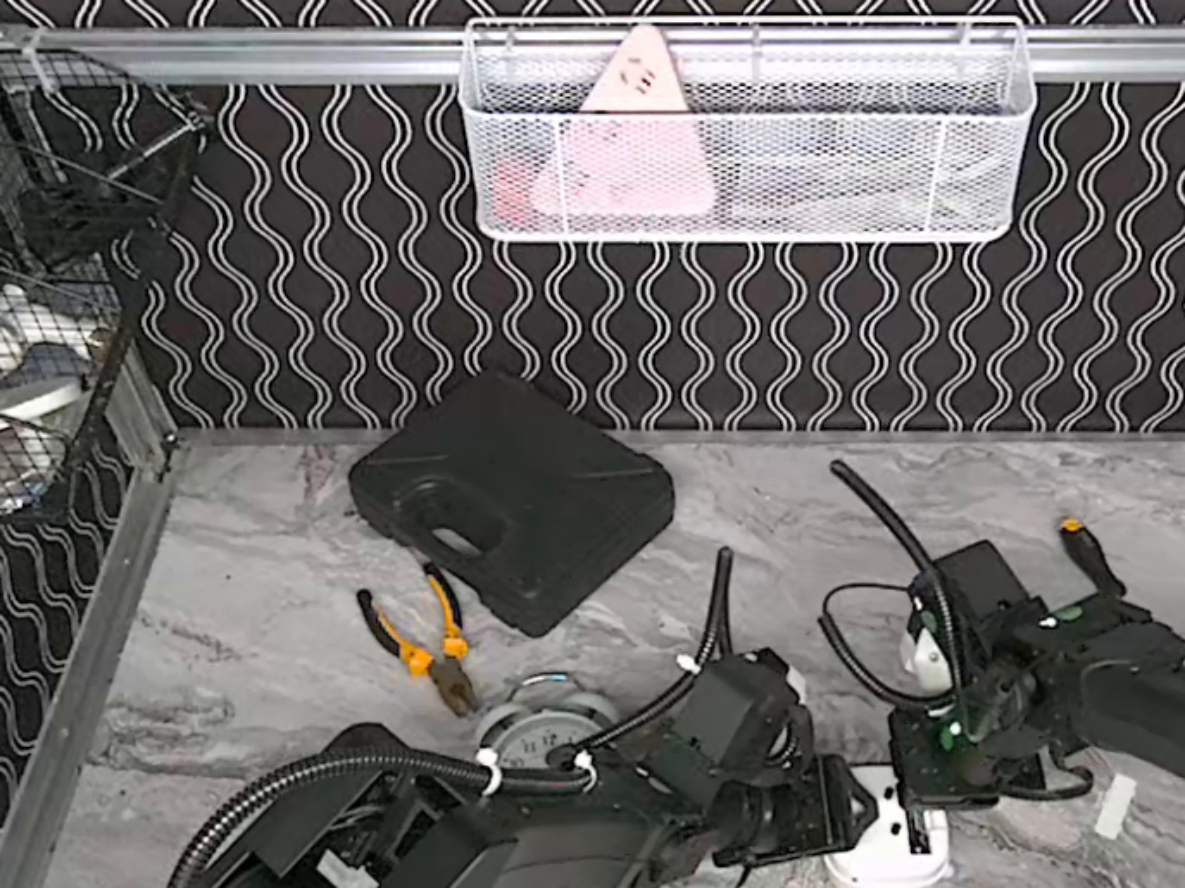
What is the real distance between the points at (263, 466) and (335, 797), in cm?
74.6
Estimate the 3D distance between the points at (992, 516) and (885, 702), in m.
0.401
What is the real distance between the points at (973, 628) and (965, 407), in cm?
52.8
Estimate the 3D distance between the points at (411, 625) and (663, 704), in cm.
38.0
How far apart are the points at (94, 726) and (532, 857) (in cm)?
61.6
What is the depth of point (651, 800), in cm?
71.0
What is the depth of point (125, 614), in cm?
112.2
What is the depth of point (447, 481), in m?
1.112
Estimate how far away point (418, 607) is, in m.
1.108
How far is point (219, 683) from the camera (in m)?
1.058
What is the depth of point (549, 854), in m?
0.613
